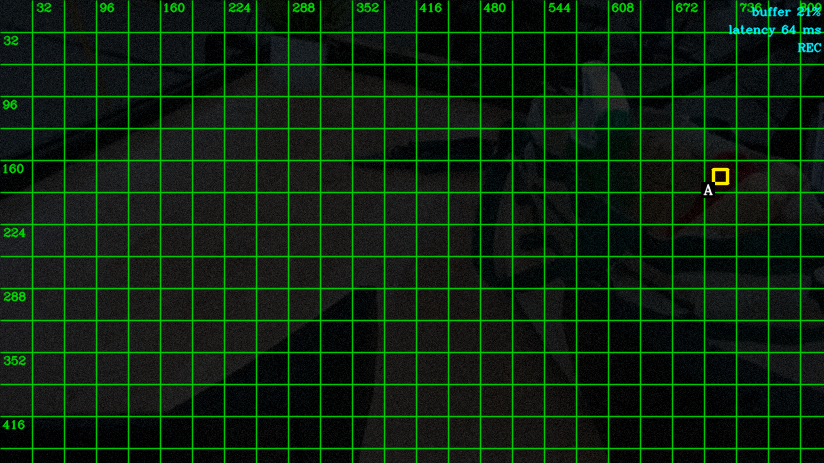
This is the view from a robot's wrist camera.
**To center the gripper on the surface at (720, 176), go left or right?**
The lateral correction needed for the surface at (720, 176) is to the right.

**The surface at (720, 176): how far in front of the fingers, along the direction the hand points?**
Ignoring sideways offset, the surface at (720, 176) is ahead of the fingertips along the gripper's pointing direction by 185 mm.

